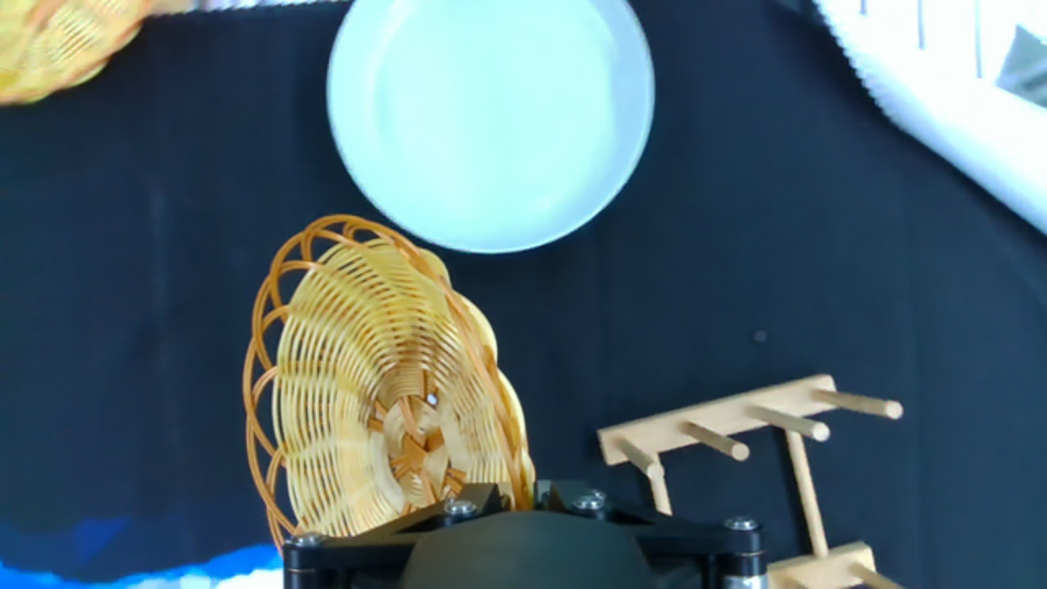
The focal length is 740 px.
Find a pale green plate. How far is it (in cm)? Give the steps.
Location: (489, 115)
Edge pixels: (331, 126), (650, 126)
Size in pixels = 650 - 331 = 319 px
True size: about 19.7 cm
Distance = focal length * true size / size in pixels = 740 * 19.7 / 319 = 45.7 cm
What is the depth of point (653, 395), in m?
0.488
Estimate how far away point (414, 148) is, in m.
0.472
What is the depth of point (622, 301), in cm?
48.8
